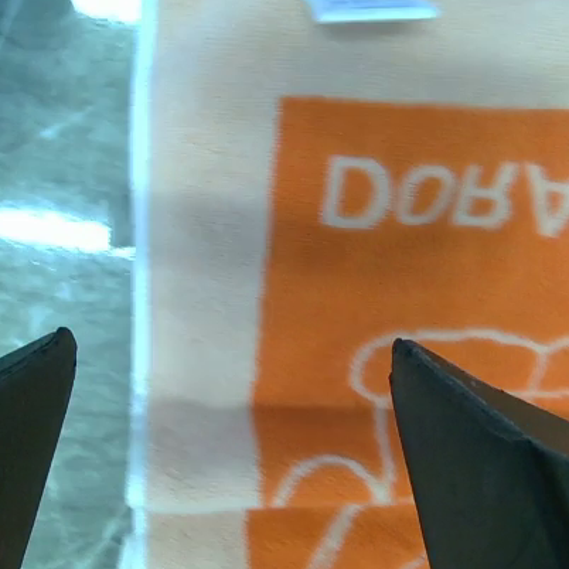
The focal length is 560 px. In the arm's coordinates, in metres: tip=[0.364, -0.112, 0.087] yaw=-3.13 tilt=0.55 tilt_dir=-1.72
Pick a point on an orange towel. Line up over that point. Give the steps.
Orange towel: at (470, 183)
Going straight down, the gripper lands at: (221, 263)
Gap right in the picture ≈ 0.095 m
Gap up in the picture ≈ 0.032 m
Picture right, in the arm's axes = (cos(yaw), sin(yaw)) = (cos(-3.13), sin(-3.13)) = (-1.000, -0.012)
Picture up, in the arm's axes = (-sin(yaw), cos(yaw)) = (0.012, -1.000)
Move = gap right · picture right + gap up · picture up = 0.095 · (-1.000, -0.012) + 0.032 · (0.012, -1.000) = (-0.095, -0.033) m
Target = tip + move = (0.364, -0.112) + (-0.095, -0.033) = (0.269, -0.145) m
Length of the move = √((-0.095)² + (-0.033)²) = 0.101 m
Lined up before moving (within 0.02 m)? 0.101 ≥ 0.02, so no
